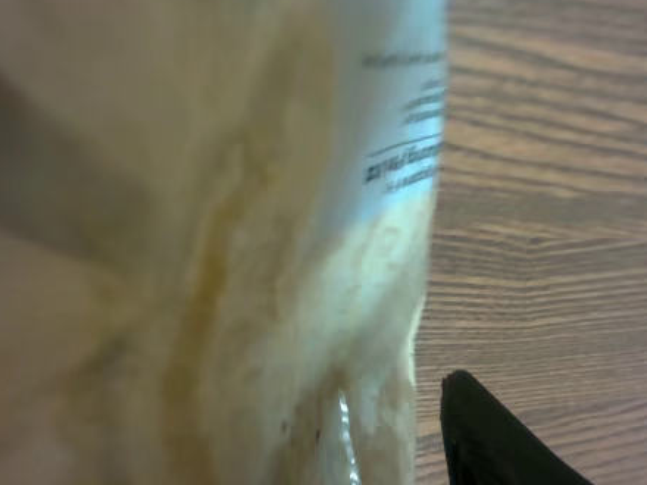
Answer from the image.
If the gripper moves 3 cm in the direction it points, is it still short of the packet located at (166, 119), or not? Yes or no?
Yes
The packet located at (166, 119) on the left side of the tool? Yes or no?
Yes
